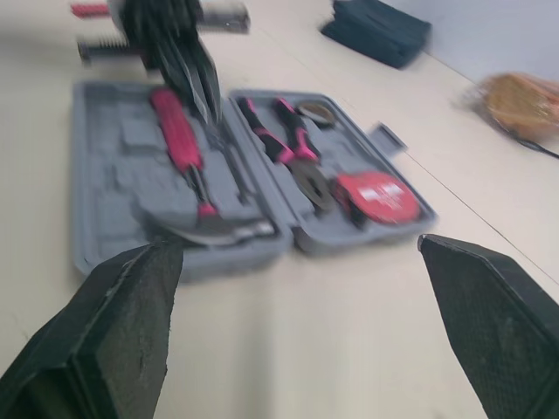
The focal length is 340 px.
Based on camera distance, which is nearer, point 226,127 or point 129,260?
point 129,260

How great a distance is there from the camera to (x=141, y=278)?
0.071 meters

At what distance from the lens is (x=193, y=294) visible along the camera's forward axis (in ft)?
0.609

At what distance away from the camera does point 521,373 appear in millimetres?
61

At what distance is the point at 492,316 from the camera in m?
0.068

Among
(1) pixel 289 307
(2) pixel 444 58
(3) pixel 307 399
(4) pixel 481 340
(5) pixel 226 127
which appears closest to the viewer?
(4) pixel 481 340

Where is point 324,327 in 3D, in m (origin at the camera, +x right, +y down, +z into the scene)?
(0.023, 0.066, 0.193)

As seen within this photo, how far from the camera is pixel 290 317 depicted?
7.58 inches

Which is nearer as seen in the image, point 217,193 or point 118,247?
point 118,247

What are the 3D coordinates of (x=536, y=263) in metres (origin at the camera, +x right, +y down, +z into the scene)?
(0.218, 0.045, 0.296)

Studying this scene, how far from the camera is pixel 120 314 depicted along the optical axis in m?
0.061

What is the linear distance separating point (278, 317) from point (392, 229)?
0.356ft

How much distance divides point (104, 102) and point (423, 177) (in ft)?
0.993

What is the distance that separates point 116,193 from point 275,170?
11.1 cm

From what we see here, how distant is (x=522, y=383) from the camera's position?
0.061 meters

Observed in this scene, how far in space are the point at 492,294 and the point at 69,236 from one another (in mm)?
201

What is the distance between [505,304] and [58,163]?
256 millimetres

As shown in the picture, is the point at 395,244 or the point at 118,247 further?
the point at 395,244

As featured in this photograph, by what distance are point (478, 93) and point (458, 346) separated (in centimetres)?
60.1

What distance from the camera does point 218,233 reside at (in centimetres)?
20.4

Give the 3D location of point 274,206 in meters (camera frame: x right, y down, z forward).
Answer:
(-0.006, -0.003, 0.233)

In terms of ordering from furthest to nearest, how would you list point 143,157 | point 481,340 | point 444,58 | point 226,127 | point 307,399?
point 444,58 → point 226,127 → point 143,157 → point 307,399 → point 481,340

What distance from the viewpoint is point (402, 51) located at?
609 millimetres
